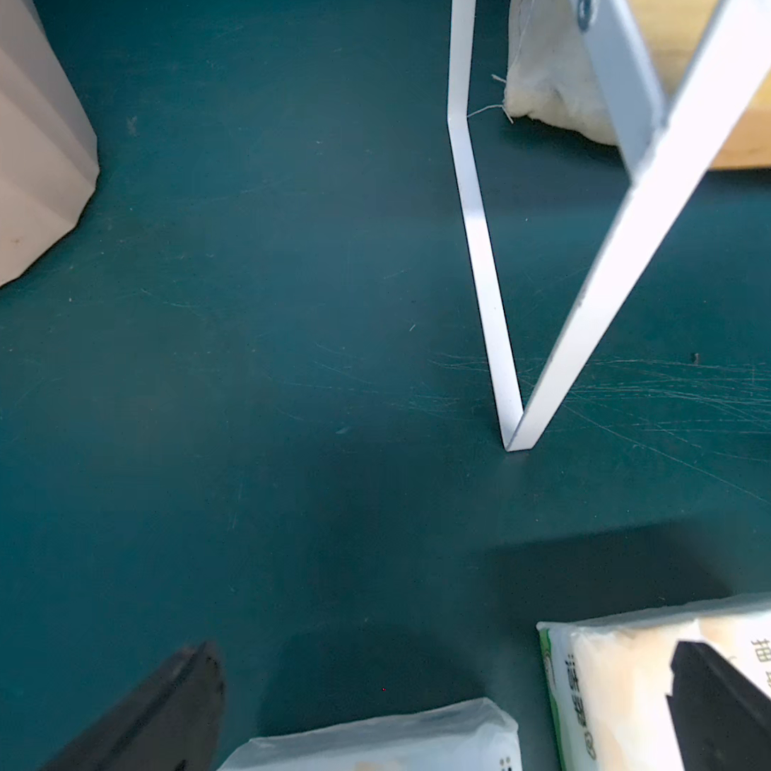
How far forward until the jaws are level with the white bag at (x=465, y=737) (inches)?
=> Approx. 0.7 inches.
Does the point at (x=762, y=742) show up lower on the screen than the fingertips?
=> Yes.
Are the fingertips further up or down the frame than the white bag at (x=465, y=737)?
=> The fingertips are further up in the frame.
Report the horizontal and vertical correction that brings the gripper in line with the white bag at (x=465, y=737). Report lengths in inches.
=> Roughly 0.2 inches right and 2.7 inches down.
